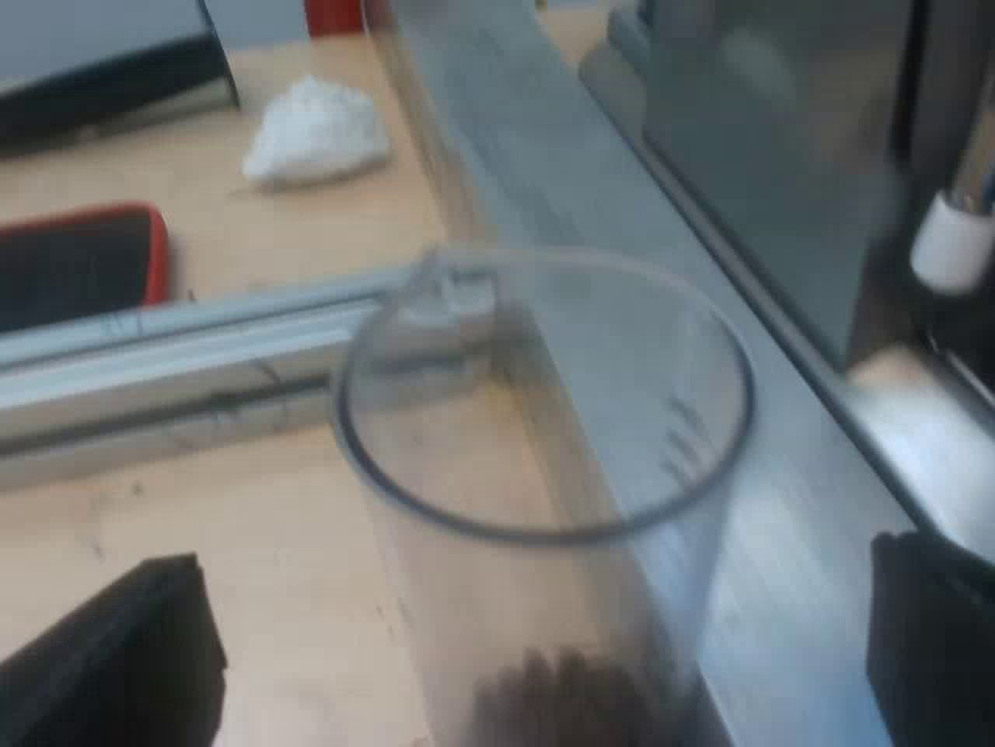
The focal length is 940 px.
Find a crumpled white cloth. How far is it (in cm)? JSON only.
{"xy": [319, 133], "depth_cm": 35.2}
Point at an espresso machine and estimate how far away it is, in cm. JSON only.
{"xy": [762, 171], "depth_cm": 22.6}
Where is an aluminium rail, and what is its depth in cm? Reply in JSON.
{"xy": [173, 335], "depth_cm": 26.0}
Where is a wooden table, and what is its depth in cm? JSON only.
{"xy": [202, 529], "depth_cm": 24.5}
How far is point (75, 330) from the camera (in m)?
0.261
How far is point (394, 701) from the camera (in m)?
0.208
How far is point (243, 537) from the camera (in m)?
0.243
